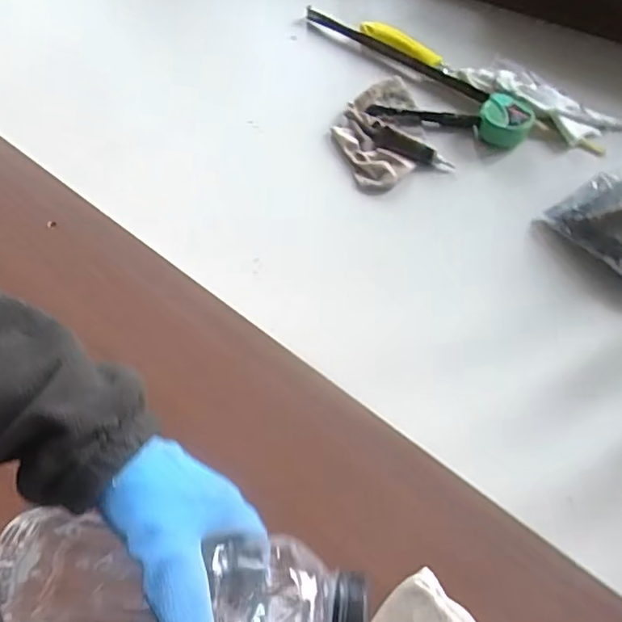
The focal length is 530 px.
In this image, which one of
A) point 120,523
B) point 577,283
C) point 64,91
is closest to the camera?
point 120,523

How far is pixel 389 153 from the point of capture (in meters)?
0.69

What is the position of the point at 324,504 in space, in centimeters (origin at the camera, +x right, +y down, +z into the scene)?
(1.3, 19.2, 52.8)

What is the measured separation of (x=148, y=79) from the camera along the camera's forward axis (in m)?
1.09

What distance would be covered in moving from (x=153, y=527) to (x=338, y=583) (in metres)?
0.11

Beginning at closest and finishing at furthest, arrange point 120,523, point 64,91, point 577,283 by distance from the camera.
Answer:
point 120,523
point 577,283
point 64,91

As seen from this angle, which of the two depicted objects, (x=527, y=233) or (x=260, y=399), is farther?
(x=527, y=233)

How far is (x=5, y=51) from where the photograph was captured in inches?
47.24

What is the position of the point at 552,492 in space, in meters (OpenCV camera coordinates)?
(0.235, 0.176, 0.517)

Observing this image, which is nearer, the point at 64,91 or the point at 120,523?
the point at 120,523

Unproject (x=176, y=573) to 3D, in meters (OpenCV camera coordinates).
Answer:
(-0.071, 0.138, 0.280)

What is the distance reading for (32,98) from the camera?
118.9 cm

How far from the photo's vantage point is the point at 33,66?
117.2cm

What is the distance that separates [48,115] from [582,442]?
47.74 inches

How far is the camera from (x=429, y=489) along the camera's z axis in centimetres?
50.7

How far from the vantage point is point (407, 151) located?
0.69 metres

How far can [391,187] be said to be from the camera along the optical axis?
670 mm

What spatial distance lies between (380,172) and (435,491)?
1.255 feet

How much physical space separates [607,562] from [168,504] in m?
0.41

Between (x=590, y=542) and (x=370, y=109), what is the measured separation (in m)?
0.56

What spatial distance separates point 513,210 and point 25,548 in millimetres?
597

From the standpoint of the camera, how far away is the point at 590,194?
61.9cm

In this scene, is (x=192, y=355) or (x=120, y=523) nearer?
(x=120, y=523)
